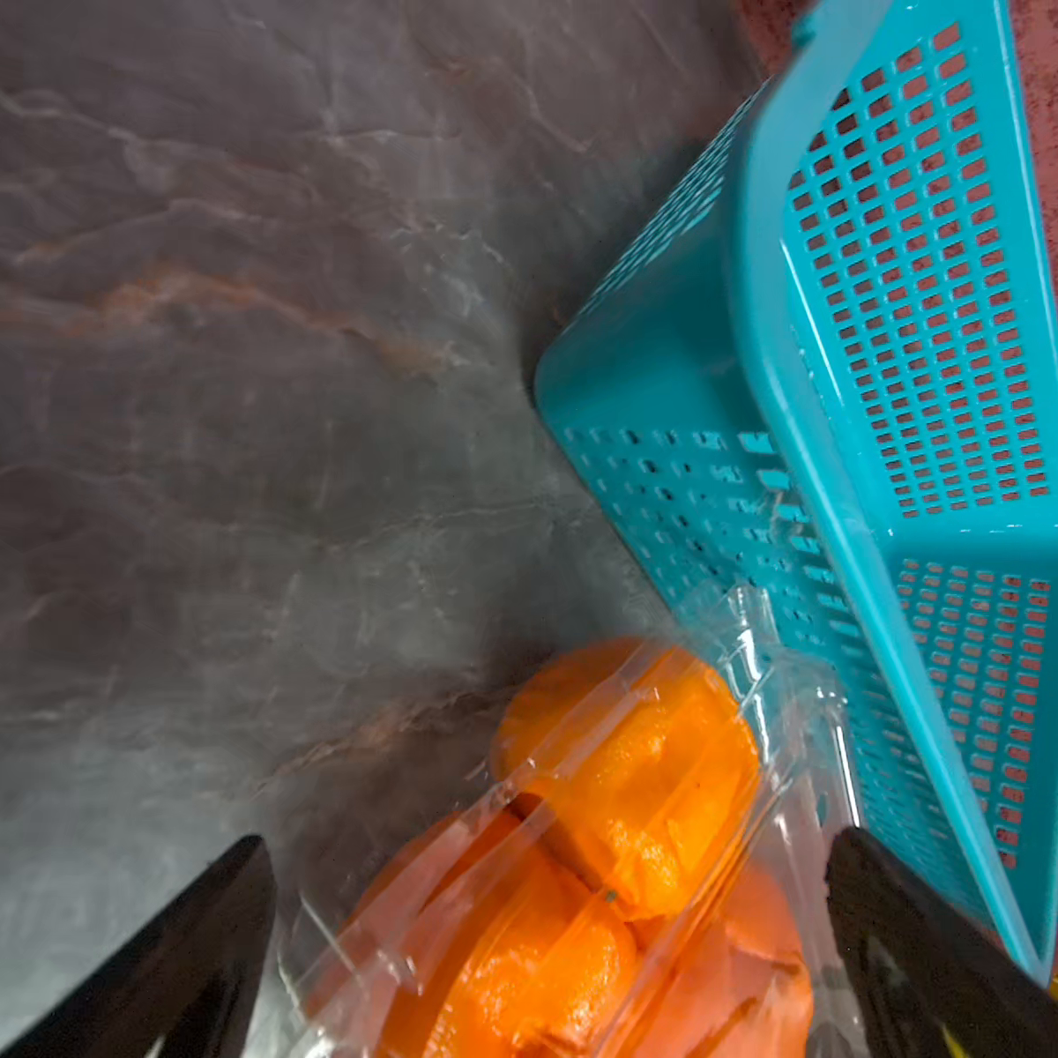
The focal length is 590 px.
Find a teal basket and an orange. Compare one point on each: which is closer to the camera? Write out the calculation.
Teal basket: at (802, 394), depth: about 10.6 cm
Orange: at (644, 777), depth: about 15.0 cm
Comparison: 10.6 < 15.0
Closer to the camera: teal basket
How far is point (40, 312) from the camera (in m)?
0.117
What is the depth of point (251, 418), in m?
0.143
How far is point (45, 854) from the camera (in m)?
0.116
